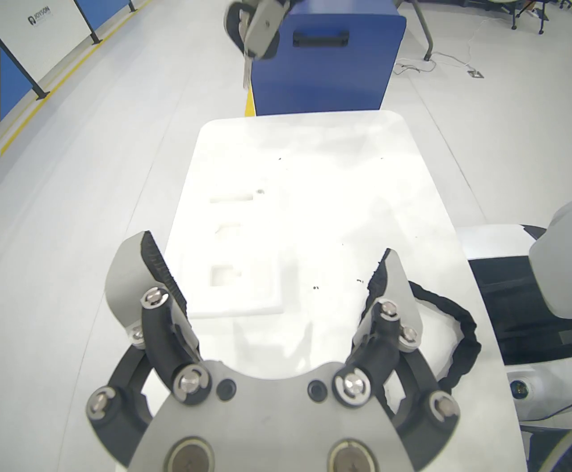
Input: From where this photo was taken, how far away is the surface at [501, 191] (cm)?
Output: ~117.8 centimeters.
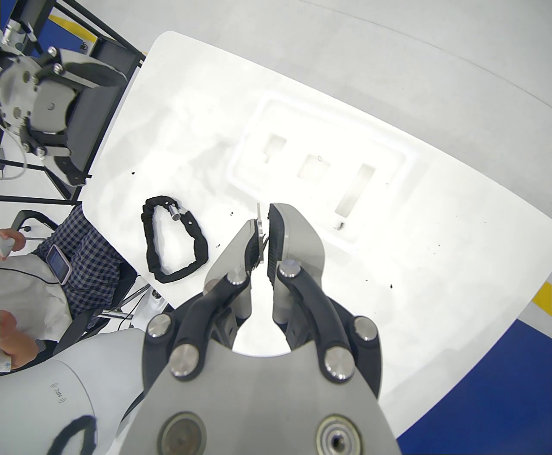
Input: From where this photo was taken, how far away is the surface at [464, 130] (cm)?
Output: ~80.2 centimeters.
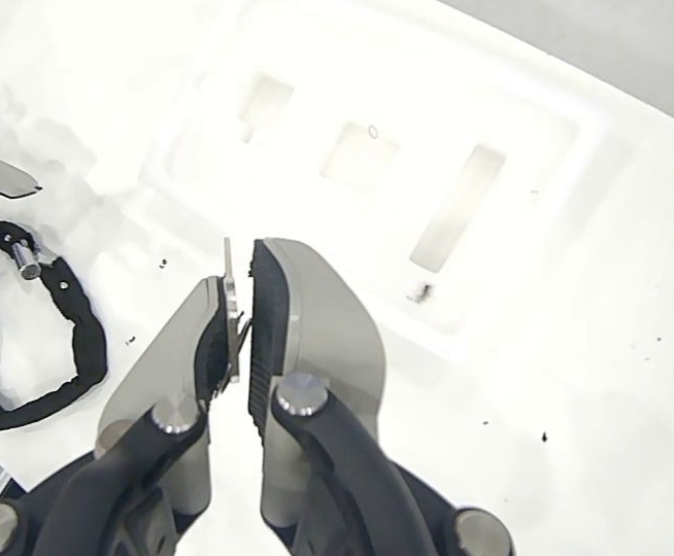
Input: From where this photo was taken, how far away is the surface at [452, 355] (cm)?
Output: ~37.9 centimeters.
